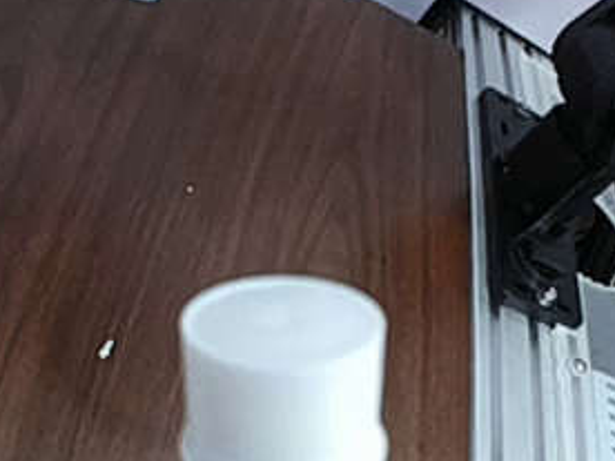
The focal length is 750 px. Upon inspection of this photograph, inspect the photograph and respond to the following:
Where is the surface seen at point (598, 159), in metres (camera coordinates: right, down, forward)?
(0.170, -0.041, 0.416)

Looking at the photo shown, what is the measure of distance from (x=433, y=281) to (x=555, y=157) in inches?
4.66

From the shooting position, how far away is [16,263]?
0.972 ft

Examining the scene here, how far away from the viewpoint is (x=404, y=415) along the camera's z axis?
34.9 centimetres

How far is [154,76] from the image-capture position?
40.0 centimetres

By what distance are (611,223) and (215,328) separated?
1.616 ft

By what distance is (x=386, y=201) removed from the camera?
433 millimetres

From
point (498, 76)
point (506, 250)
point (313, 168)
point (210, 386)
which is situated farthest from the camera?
point (498, 76)

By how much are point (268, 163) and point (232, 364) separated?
0.347m

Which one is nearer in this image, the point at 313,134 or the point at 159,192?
the point at 159,192

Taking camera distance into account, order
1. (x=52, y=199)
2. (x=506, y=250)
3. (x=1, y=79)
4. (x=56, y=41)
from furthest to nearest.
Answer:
1. (x=506, y=250)
2. (x=56, y=41)
3. (x=1, y=79)
4. (x=52, y=199)

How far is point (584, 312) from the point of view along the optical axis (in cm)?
46.0

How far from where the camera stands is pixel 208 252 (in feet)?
1.144

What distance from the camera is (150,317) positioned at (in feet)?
1.030

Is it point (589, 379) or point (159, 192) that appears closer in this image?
point (159, 192)

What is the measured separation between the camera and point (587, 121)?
1.339 feet

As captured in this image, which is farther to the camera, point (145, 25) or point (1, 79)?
point (145, 25)

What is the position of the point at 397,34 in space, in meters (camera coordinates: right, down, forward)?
(0.069, -0.148, 0.552)

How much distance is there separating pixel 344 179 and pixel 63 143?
16.1 cm

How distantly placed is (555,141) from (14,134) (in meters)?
0.315

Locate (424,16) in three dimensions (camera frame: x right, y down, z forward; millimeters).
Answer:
(105, -189, 642)

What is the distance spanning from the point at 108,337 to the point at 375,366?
9.96 inches

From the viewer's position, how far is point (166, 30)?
1.406ft
